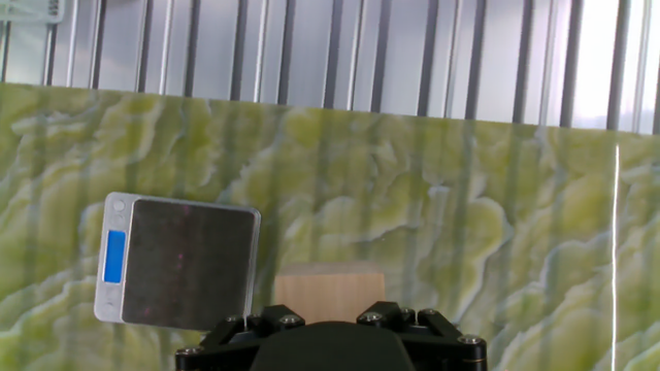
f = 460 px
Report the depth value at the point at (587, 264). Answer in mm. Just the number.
393

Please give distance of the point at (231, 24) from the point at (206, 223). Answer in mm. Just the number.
169

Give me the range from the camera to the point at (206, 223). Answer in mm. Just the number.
380

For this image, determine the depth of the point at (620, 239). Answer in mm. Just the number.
393

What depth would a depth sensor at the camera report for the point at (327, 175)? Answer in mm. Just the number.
394

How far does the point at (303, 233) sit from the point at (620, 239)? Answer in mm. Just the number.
266

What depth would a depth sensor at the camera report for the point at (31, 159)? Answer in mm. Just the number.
395

